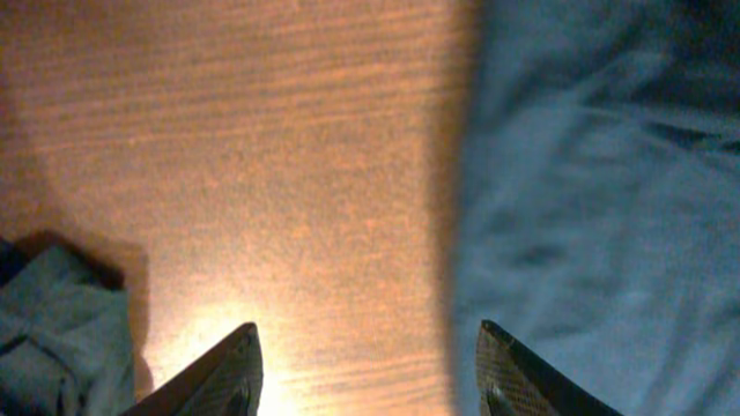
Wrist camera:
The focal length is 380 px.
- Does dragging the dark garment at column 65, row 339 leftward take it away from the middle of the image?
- Yes.
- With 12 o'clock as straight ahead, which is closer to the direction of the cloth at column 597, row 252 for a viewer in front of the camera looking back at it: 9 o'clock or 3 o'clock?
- 9 o'clock.
